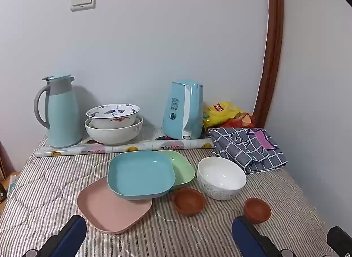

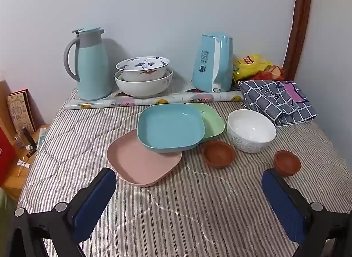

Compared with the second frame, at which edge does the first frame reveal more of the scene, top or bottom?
top

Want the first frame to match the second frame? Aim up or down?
down

